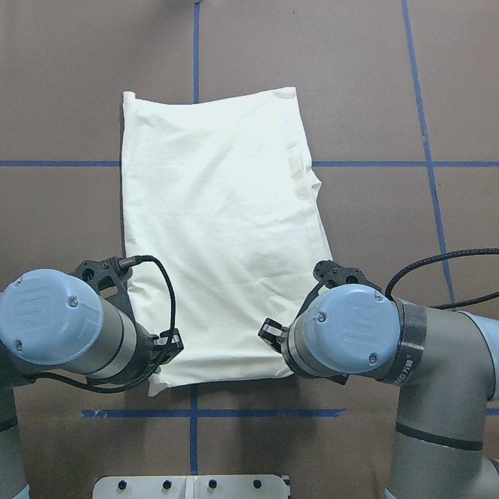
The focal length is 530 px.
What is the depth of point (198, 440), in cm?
74.3
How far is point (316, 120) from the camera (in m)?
0.93
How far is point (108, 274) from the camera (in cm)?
60.0
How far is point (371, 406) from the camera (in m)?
0.76
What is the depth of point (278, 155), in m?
0.90
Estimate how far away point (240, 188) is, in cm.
87.6
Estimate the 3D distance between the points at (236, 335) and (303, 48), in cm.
55.0
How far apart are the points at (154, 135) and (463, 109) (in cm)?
55.2
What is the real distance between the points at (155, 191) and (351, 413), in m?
0.45
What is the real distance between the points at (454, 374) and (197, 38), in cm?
75.3
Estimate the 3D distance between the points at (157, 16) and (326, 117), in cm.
38.0
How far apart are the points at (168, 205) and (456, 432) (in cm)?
53.5
